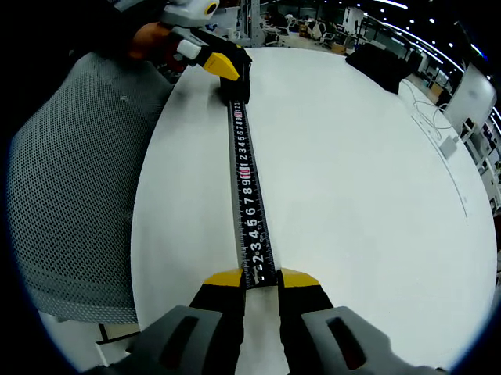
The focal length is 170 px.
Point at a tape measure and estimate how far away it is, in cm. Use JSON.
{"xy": [258, 265], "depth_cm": 11.1}
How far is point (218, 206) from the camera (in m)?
0.154
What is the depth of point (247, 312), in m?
0.109
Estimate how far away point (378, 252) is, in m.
0.126
